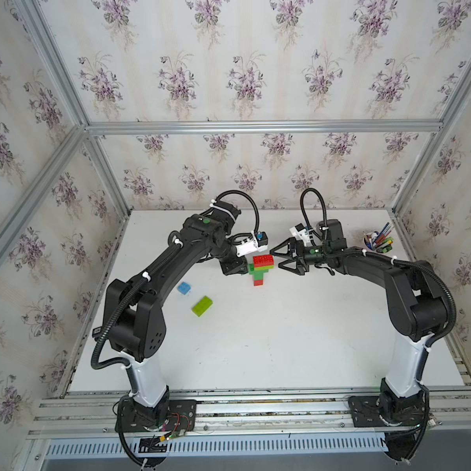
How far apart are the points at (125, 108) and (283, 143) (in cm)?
54.3
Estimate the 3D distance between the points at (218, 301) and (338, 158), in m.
0.69
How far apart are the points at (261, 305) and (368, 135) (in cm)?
71.0
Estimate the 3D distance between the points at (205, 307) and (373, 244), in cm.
61.2
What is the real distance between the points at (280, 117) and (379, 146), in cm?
39.0
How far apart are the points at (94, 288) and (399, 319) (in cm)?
98.2
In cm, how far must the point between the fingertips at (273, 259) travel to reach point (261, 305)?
16.5
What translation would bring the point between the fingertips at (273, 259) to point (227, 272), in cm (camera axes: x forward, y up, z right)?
-15.0, -2.4, -13.1
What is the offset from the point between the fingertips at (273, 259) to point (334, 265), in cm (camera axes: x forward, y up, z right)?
-14.8, -0.3, 15.3
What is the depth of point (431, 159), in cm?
104.8
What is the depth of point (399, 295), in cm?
52.8
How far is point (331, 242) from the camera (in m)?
0.80
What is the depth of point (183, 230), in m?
0.60
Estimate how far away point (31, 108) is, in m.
0.74
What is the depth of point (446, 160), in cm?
98.6
